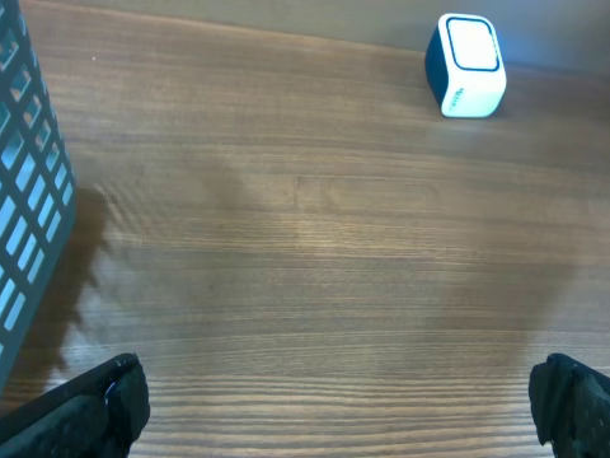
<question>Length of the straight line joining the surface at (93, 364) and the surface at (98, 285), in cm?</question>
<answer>about 7.0 cm</answer>
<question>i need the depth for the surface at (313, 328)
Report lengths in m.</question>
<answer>about 0.378 m</answer>
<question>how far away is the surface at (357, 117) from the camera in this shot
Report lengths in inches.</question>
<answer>about 21.4 in</answer>
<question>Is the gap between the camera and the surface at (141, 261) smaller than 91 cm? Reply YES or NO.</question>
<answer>YES</answer>
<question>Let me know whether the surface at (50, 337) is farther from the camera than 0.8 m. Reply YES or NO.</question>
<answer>NO</answer>
